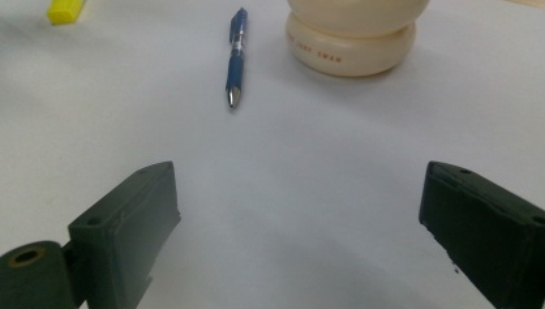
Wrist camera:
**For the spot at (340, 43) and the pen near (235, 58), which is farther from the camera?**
The pen near (235, 58).

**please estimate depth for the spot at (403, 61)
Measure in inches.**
9.1 in.

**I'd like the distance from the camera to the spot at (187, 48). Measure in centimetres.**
25.5 cm.

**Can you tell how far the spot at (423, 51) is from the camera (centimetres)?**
24.0 cm.

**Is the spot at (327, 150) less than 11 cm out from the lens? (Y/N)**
N.

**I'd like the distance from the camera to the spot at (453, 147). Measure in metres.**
0.173 m.

